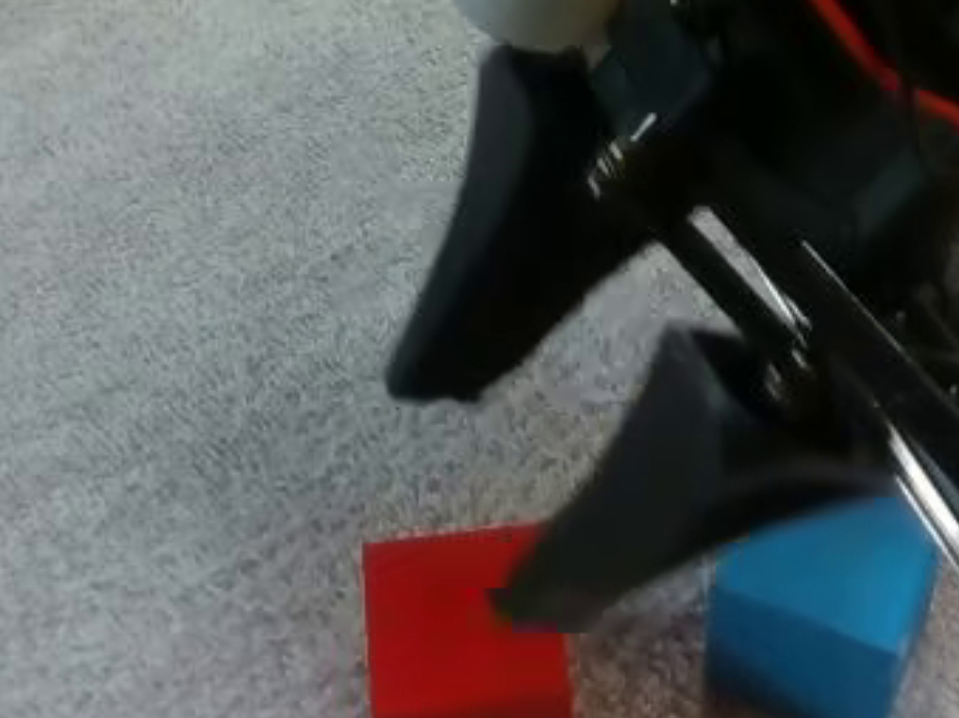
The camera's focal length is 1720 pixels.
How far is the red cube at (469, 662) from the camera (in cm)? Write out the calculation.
Physical size ≈ 3.9 cm
Opposite edges: (370, 674), (567, 652)
Size in pixels = sqrt((567 - 370)^2 + (674 - 652)^2) = 198 px
Depth = focal length * physical size / size in pixels = 1720 * 3.9 / 198 = 33.9 cm
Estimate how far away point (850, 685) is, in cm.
35.2
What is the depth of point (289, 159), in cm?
49.6
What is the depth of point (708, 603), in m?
0.384
